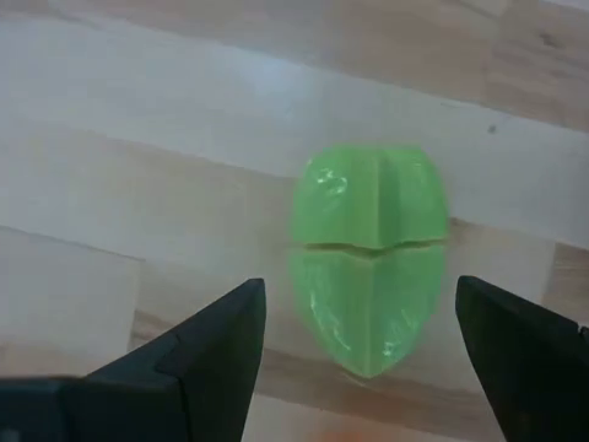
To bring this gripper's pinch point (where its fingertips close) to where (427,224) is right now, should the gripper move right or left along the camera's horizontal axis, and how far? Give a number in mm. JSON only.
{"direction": "right", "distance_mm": 26}

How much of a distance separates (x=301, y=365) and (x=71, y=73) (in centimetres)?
14.4

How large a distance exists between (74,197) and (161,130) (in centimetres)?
4.3

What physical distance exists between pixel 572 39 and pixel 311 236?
126mm

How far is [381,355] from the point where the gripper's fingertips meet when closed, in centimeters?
3.3

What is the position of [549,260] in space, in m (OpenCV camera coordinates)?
(0.101, 0.016, 0.150)

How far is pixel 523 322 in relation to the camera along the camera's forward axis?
7.3 centimetres

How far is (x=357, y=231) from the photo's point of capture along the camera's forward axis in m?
0.13

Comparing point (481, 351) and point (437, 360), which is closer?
point (481, 351)

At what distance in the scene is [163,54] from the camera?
6.11 inches

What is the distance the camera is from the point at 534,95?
146 millimetres

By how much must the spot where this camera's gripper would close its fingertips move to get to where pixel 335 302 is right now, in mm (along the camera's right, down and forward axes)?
(-5, 7, 21)

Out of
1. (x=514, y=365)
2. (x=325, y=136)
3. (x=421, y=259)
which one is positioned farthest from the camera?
(x=325, y=136)

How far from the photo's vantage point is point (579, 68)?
144mm

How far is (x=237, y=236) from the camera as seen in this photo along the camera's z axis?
15.8cm

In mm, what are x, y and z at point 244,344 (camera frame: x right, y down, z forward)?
(-10, 26, 86)

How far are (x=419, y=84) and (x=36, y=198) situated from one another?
0.15 m

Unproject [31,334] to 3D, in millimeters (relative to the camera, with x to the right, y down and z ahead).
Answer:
(-105, 46, 167)

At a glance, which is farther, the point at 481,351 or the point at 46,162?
the point at 46,162

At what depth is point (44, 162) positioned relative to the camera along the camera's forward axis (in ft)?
0.53

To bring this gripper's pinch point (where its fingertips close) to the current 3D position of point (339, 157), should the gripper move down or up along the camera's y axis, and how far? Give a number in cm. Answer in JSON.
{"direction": "up", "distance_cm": 4.0}

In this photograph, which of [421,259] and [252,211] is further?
[252,211]

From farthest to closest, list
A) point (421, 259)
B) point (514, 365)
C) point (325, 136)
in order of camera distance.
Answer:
point (325, 136) → point (421, 259) → point (514, 365)

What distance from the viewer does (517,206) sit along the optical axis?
0.15m

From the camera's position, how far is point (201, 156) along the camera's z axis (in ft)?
0.52

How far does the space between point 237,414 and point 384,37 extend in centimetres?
13.6

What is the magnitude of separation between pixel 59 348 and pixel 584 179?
219 mm
